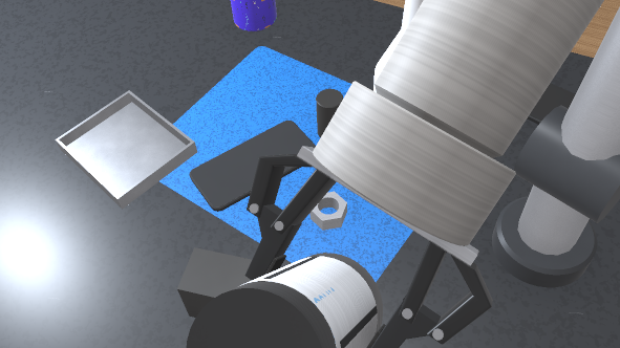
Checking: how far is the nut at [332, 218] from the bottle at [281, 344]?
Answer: Approximately 492 mm.
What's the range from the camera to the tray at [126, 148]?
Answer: Approximately 815 mm.
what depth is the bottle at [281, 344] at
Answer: Approximately 219 mm.
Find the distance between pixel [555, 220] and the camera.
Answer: Approximately 611 mm.
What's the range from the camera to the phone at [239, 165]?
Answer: Approximately 781 mm.
